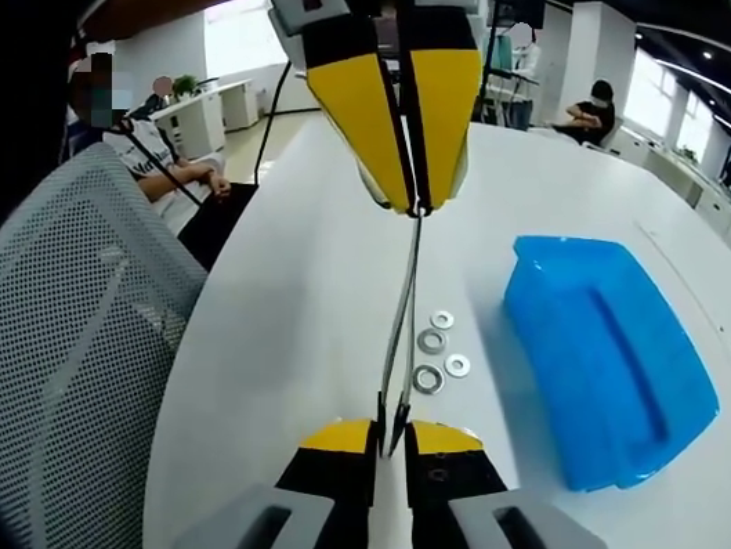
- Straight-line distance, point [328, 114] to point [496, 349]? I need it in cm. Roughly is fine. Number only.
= 17
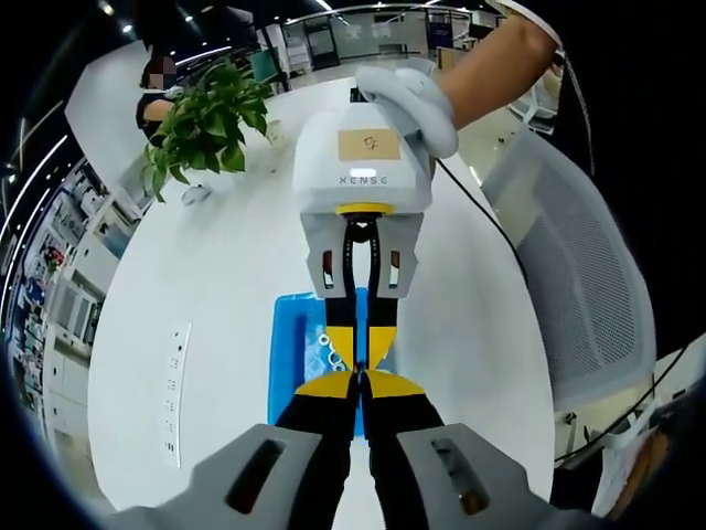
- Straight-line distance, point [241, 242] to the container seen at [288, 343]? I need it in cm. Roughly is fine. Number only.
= 26
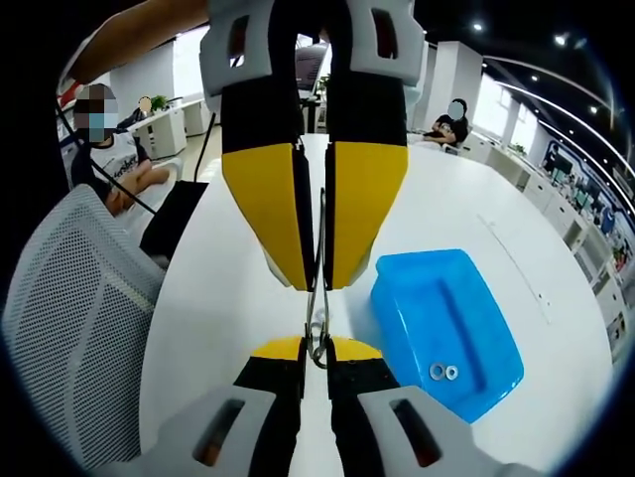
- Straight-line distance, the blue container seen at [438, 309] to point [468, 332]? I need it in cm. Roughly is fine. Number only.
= 5
